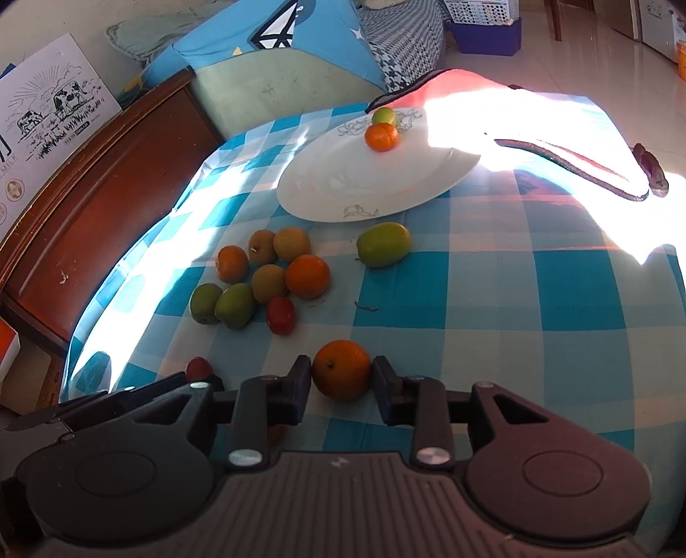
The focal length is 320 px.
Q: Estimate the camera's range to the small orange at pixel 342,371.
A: 13.4 cm
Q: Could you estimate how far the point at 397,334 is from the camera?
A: 18.3 cm
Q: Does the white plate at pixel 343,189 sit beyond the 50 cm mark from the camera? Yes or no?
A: no
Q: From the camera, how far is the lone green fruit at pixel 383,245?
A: 20.0 cm
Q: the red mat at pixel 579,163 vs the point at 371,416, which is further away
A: the red mat at pixel 579,163
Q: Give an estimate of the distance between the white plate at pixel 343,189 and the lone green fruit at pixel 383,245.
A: 10.6 cm
